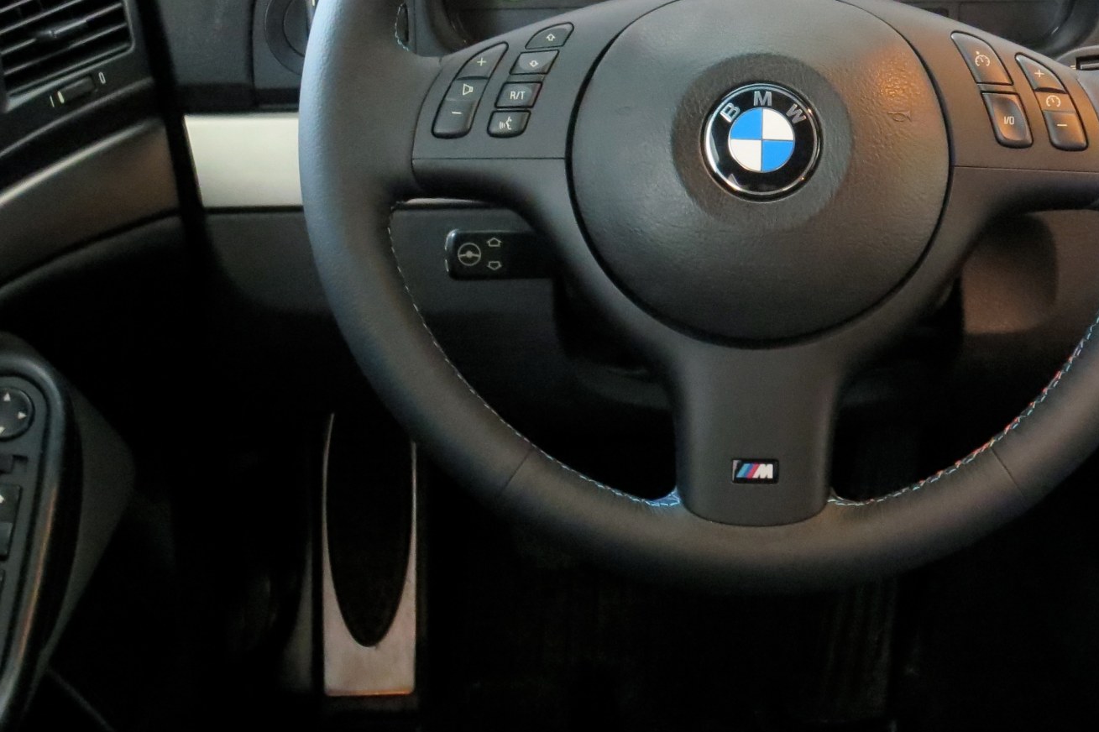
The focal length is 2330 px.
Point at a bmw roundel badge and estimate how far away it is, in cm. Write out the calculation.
Pixel: (761, 142)
Endpoints: (703, 159), (815, 124)
Apparent size = √((815 - 703)² + (159 - 124)²) = 117 px
True size ≈ 4.7 cm
Distance from the camera = focal length × true size / apparent size = 2330 × 4.7 / 117 = 93.6 cm
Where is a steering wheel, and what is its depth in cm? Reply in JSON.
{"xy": [761, 159], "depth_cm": 94.2}
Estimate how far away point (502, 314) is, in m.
1.138
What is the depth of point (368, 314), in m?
0.939
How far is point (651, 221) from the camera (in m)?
0.946
